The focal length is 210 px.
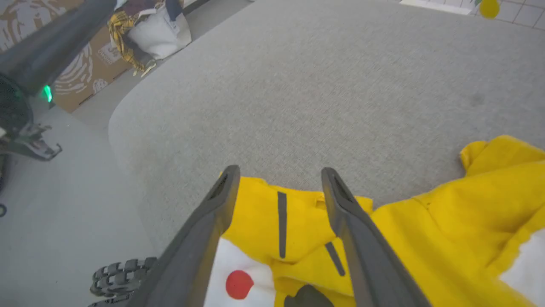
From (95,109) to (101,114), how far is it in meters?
0.11

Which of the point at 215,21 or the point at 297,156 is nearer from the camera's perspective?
the point at 297,156

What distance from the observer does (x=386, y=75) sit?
8.85 inches

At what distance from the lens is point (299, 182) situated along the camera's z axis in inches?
7.43

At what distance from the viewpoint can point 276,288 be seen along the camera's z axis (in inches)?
5.74

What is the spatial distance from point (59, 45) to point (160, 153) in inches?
6.67

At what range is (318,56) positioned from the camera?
27.6 centimetres

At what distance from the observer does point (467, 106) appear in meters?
0.18

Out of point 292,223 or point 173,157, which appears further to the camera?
point 173,157

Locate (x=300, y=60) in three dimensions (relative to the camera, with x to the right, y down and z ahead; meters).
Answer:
(0.038, -0.123, 0.283)

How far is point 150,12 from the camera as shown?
111.2 centimetres

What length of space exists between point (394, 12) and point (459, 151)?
0.819 ft

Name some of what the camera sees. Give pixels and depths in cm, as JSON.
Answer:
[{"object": "cardboard box", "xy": [85, 72], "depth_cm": 125.1}, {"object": "garment", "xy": [446, 205], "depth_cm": 12.4}, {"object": "white bag", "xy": [157, 26], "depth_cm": 118.1}]

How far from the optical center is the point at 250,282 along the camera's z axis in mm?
150

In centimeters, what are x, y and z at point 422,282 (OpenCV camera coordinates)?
(8.6, 7.4, 11.6)

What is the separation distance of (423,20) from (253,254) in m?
0.35

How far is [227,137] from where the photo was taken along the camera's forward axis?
24.8cm

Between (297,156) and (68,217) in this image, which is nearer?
(297,156)
